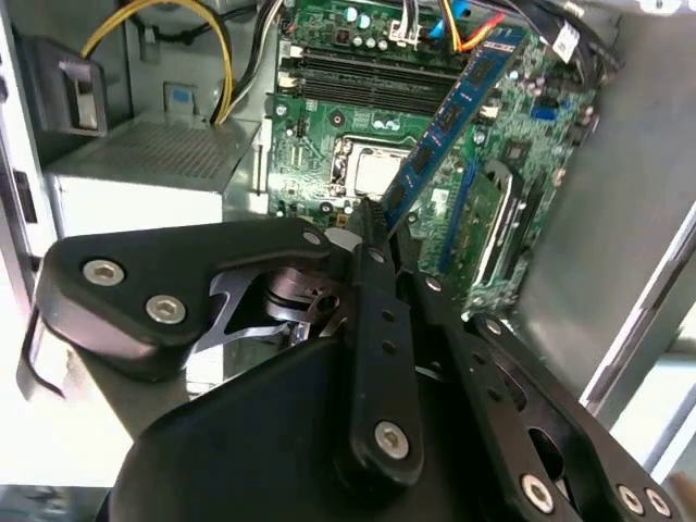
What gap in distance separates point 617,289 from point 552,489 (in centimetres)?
26.8

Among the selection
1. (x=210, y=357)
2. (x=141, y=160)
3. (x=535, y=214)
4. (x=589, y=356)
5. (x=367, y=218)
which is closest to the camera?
(x=367, y=218)

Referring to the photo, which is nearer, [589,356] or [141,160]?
[141,160]

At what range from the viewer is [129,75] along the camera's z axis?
0.320m

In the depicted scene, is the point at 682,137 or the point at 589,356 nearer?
the point at 682,137

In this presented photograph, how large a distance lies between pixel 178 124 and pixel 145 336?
274 millimetres

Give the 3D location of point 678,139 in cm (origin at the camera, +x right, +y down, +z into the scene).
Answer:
(19.8, -7.0, 25.5)

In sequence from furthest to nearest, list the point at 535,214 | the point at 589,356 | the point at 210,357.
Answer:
the point at 535,214 > the point at 589,356 > the point at 210,357

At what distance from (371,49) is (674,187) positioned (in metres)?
0.212

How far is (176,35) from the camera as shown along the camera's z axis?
30.7 centimetres

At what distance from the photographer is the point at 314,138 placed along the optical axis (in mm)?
338

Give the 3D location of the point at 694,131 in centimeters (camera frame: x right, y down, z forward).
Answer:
(20.0, -7.3, 24.5)

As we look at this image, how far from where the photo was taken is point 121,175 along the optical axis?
0.211 meters

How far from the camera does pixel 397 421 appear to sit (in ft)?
0.226

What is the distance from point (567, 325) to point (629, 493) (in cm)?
29.0

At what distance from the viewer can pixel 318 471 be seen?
2.48 inches

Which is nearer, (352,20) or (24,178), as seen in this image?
(24,178)

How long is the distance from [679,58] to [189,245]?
0.313m

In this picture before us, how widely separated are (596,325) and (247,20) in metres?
0.332

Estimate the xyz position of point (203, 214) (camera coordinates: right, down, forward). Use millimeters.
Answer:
(-71, -21, 213)

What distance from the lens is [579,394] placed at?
1.042 ft

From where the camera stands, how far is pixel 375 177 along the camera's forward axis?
350mm

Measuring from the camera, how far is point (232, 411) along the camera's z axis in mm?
66
